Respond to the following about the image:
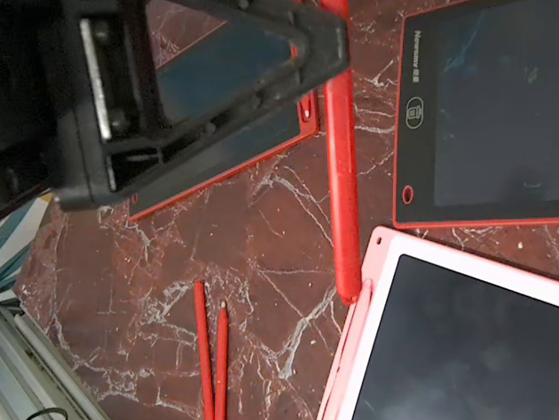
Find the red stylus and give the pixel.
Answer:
(338, 107)

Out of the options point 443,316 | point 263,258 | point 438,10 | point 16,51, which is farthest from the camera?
point 263,258

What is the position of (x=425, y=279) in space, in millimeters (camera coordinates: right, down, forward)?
(89, 38, 297)

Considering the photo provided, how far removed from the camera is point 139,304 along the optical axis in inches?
18.55

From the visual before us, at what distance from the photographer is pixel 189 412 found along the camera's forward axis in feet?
1.329

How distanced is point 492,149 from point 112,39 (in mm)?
228

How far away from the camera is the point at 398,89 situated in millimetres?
336

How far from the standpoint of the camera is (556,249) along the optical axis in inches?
10.09

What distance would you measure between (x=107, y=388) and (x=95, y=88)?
15.73 inches

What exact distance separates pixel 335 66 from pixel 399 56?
21.9 centimetres

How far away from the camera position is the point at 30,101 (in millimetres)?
122

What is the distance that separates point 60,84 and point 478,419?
0.809ft

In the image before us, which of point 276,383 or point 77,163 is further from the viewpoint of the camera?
point 276,383

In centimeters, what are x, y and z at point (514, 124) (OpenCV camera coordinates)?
(13.9, -4.7, 27.9)

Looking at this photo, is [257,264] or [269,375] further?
[257,264]

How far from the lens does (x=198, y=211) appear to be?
17.63 inches

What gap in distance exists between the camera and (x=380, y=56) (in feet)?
1.169

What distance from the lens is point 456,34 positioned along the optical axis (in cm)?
31.4
